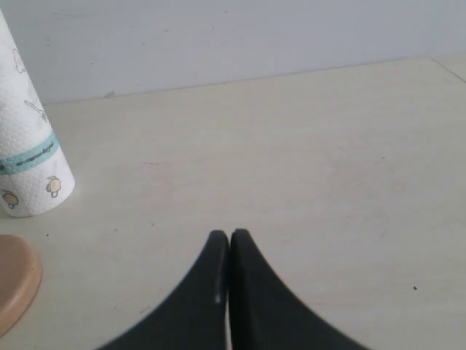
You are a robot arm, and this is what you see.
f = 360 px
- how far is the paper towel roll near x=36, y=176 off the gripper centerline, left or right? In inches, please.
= left 8.3
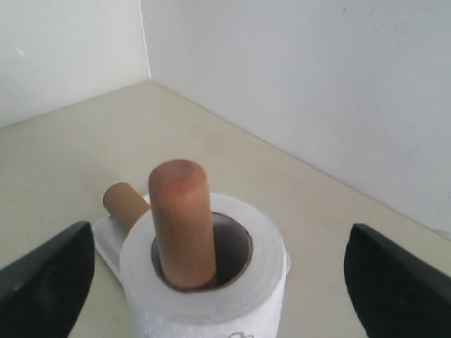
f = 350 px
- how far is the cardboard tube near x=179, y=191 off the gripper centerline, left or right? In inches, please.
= left 0.6
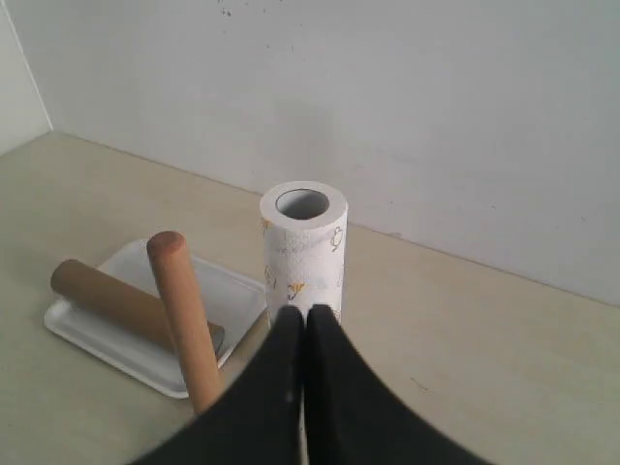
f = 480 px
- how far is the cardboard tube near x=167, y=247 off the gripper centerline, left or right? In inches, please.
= left 3.4
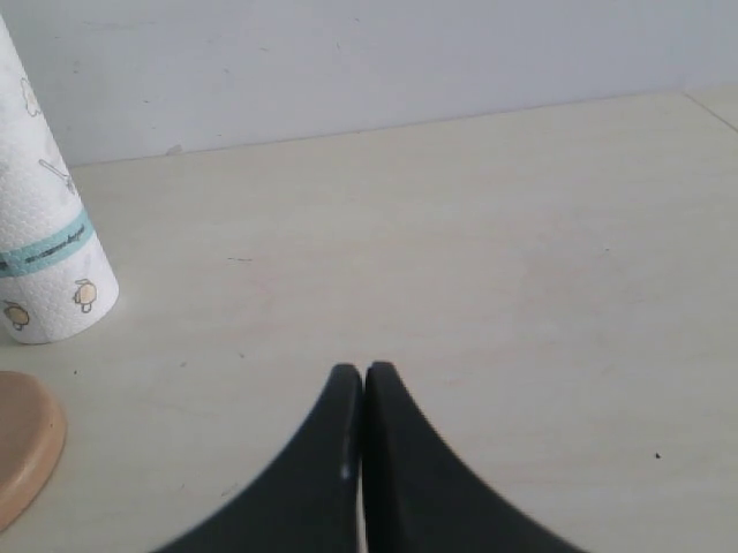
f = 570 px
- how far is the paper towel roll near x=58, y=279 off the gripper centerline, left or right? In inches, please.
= left 8.3
